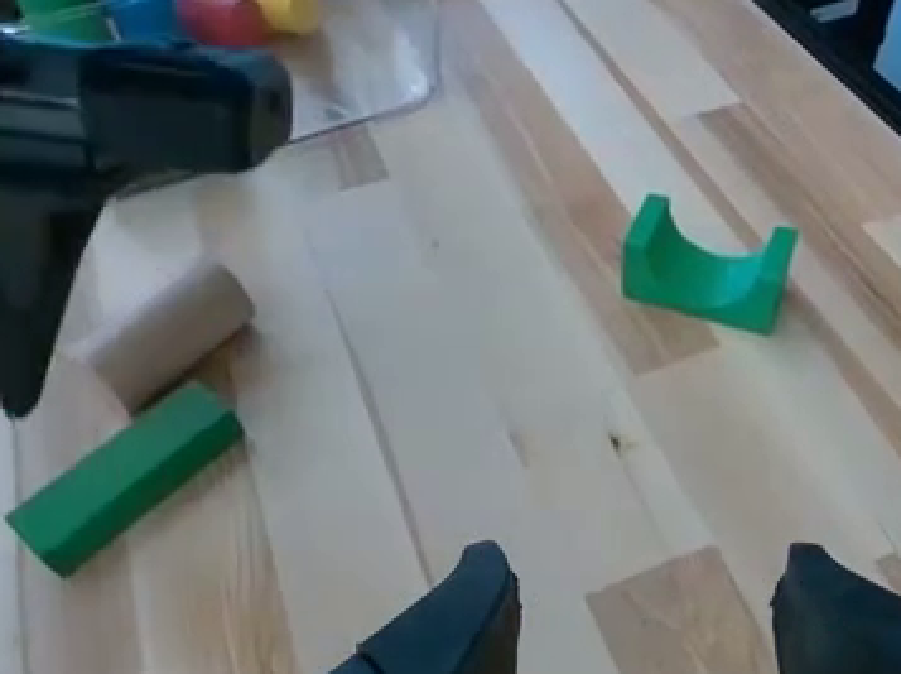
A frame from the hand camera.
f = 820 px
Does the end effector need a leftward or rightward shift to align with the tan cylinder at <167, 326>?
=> left
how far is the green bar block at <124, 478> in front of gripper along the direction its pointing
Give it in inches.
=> 5.9 inches
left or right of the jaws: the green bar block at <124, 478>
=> left
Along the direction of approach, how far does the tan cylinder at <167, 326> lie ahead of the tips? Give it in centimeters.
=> 19.1 centimeters
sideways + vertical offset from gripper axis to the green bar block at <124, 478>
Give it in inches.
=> 6.1 inches left, then 1.8 inches down
